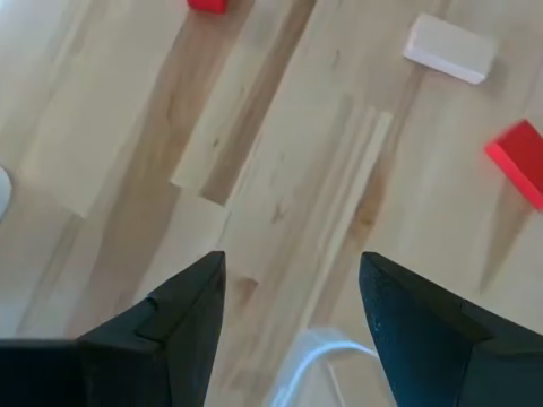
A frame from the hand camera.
Prompt: Suppose the red block at [532, 166] is pushed on its left side, camera view. Does it slide toward the plain wood block at [448, 50]?
Response: no

Prompt: Looking from the camera, where would a wedge on the plain wood block at [448, 50] stop it from drifting sideways into the red block at [532, 166], right or left?
Response: right

